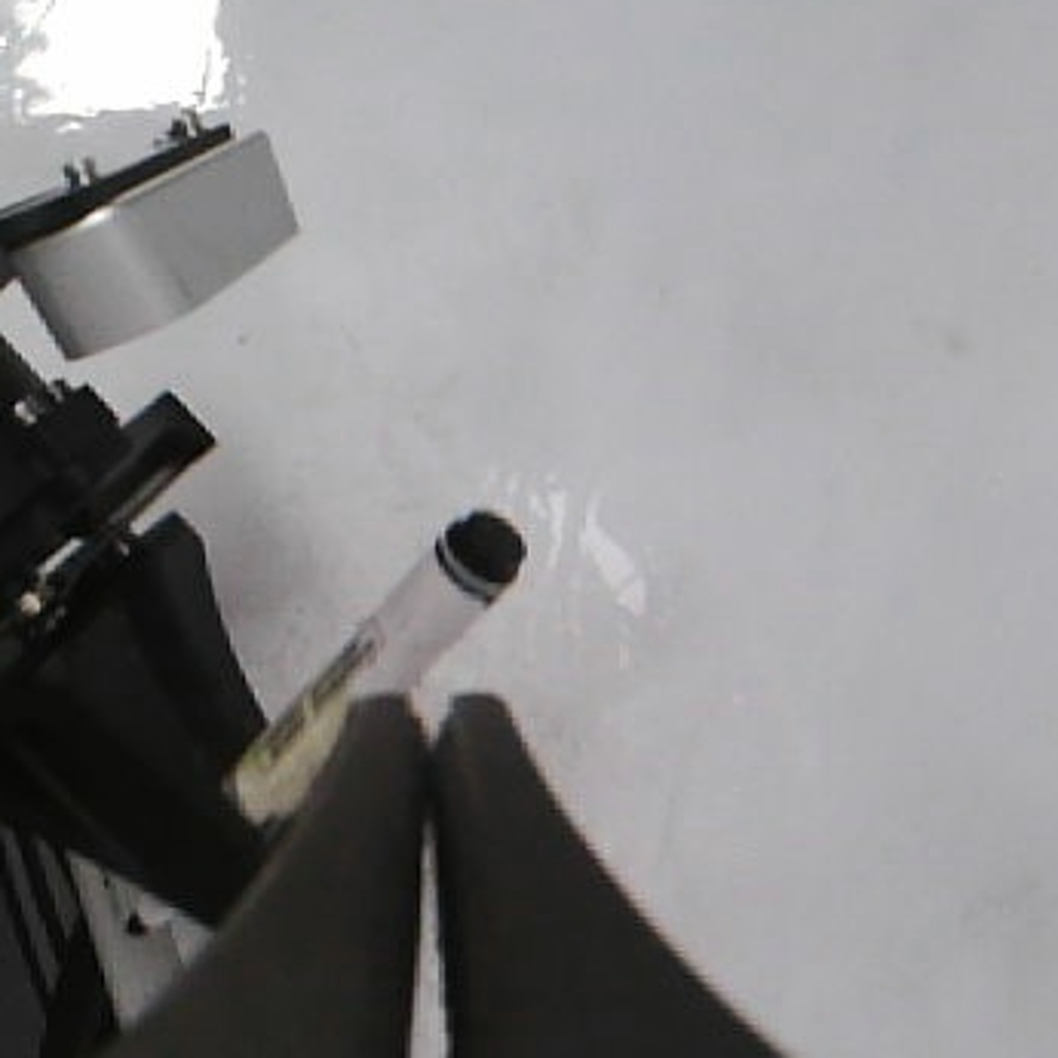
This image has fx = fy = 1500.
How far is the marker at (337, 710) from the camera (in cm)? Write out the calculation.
Real span ≈ 7.4 cm
Edges: (244, 812), (507, 525)
Span in pixels = √((507 - 244)² + (812 - 525)²) = 389 px
Distance = focal length · real span / span in pixels = 1500 · 7.4 / 389 = 28.5 cm
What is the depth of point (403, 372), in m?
0.433
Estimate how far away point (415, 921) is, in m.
0.086
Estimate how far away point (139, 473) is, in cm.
30.4
